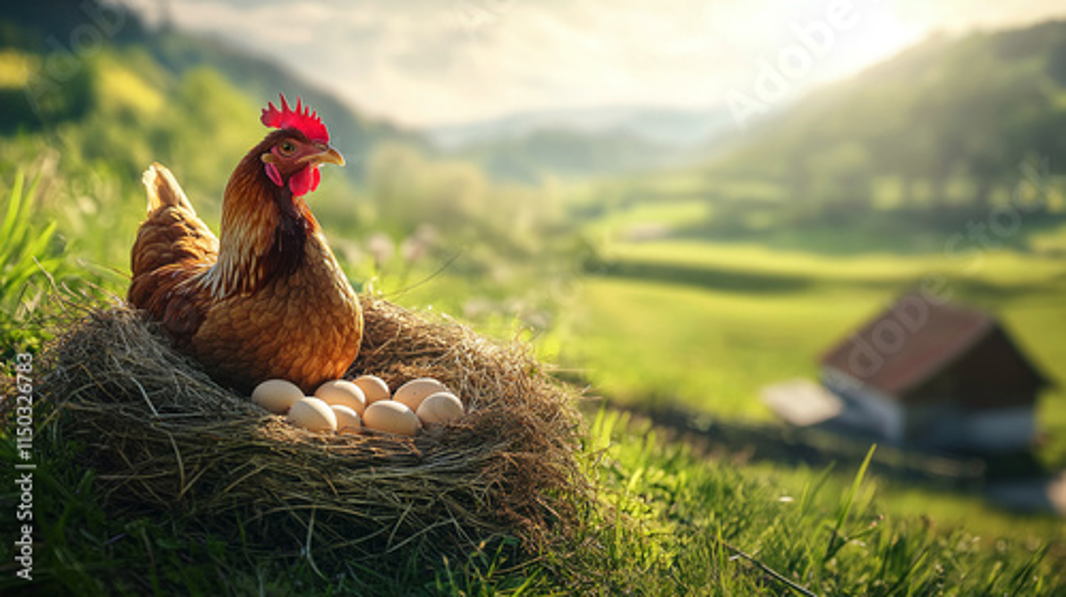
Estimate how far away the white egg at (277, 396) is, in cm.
217.2
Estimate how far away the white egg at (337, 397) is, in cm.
225.2
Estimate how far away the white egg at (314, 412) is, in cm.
205.7
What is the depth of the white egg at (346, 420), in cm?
214.3
